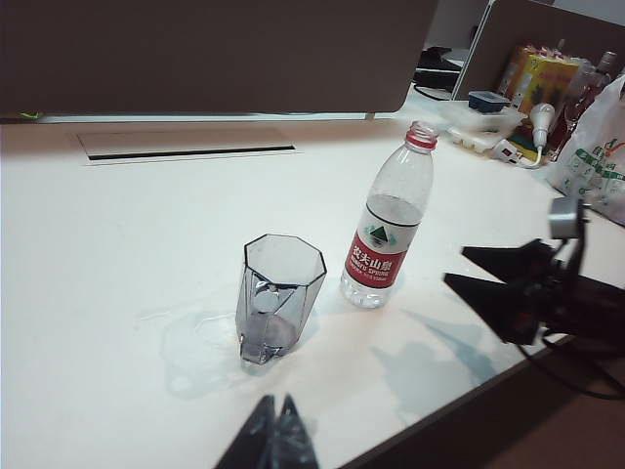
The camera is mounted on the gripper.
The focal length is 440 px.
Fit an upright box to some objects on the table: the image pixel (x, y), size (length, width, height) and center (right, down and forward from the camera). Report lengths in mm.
- clear drinking glass: [283, 276], [82, 79, 105], [-37, 67, 441] mm

